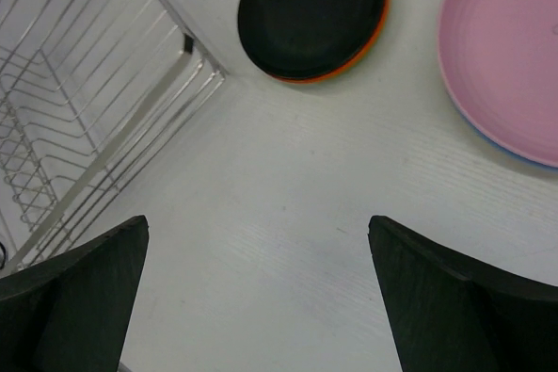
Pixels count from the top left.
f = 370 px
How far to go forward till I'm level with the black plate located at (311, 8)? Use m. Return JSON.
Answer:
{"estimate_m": 0.283}
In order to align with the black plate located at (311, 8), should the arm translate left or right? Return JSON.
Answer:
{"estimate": "right"}
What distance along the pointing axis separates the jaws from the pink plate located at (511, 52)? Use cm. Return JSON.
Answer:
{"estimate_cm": 17.2}
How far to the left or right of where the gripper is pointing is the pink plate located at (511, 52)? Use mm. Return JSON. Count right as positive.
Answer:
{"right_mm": 197}
